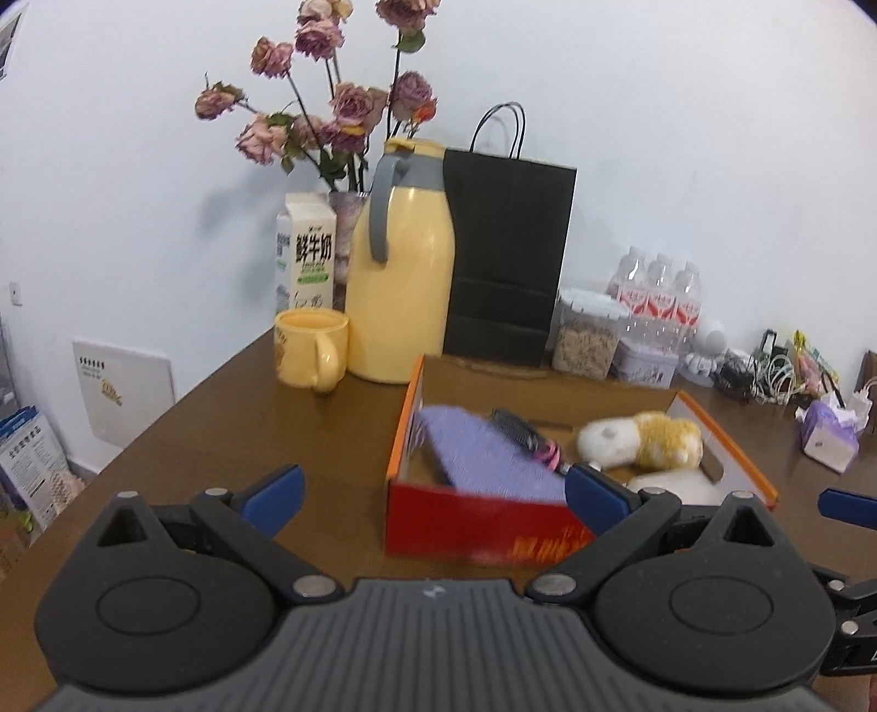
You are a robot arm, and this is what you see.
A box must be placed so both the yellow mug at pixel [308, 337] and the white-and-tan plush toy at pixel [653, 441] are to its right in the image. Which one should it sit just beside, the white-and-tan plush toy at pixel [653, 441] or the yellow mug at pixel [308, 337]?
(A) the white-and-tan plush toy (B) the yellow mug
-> (B) the yellow mug
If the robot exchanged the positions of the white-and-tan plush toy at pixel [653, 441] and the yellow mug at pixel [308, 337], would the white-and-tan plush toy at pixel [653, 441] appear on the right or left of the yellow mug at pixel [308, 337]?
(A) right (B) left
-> (B) left
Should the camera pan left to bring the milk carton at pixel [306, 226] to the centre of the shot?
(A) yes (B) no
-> (A) yes
